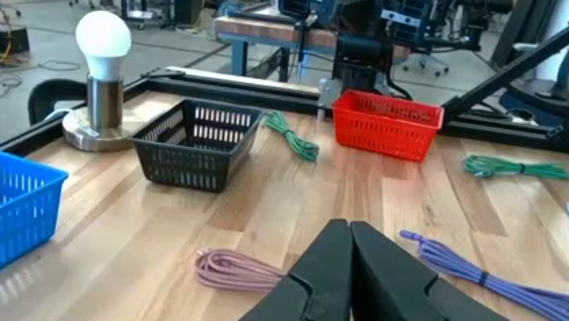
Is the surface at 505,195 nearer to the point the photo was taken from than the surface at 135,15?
yep
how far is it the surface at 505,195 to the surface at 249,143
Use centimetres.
I get 32.8 centimeters.
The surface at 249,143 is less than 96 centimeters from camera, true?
yep
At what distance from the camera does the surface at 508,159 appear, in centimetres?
Depth: 65.6 centimeters.
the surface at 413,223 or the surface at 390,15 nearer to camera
Looks like the surface at 413,223.
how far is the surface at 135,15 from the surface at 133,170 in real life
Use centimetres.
~448.6 centimeters
